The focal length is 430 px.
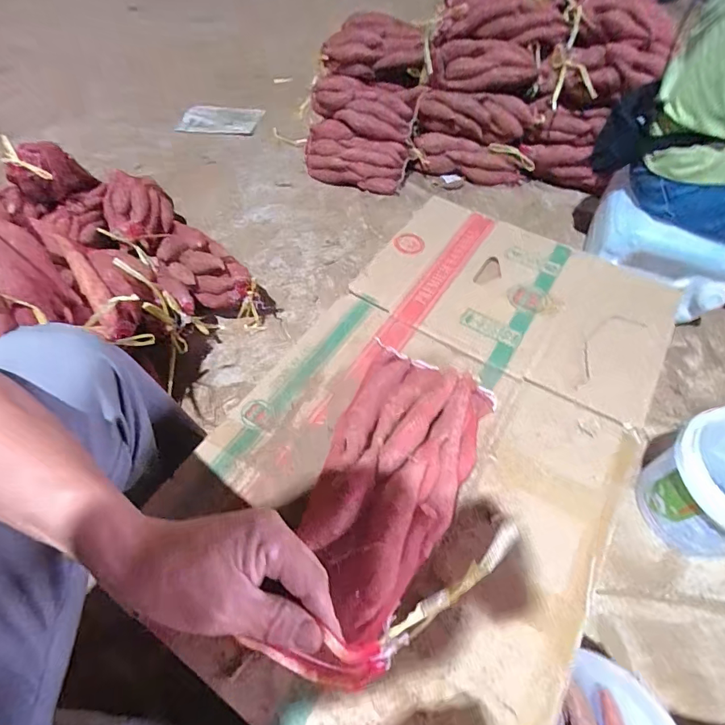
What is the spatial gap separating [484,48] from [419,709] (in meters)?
1.489

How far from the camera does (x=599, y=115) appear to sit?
1.218 meters

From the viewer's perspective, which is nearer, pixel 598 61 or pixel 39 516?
pixel 39 516

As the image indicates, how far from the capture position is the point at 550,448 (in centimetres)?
51.2

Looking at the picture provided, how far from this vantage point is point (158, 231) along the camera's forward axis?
1114 millimetres

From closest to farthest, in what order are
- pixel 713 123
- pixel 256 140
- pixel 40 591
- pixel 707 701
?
pixel 40 591 < pixel 707 701 < pixel 713 123 < pixel 256 140

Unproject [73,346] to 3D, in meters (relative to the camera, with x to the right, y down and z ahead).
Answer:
(-0.254, -0.014, 0.373)

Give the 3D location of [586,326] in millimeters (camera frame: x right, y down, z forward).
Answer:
(322, -51, 611)

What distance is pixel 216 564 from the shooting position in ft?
0.788

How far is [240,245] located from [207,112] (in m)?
0.824

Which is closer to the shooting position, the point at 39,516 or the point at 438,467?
the point at 39,516

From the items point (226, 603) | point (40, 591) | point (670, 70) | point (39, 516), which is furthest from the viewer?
point (670, 70)

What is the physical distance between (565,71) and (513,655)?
1.363 meters

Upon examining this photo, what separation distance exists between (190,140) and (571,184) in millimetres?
1341

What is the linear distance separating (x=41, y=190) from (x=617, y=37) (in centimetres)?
155.4

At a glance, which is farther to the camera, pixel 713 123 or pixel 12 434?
pixel 713 123

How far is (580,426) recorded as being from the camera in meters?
0.531

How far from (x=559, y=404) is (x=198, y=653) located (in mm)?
483

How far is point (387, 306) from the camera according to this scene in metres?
0.648

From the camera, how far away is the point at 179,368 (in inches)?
39.67

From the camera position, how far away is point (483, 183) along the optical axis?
1.391 metres

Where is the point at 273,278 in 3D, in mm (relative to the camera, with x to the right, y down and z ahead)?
(-240, -225, 1144)

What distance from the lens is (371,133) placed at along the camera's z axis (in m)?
1.324
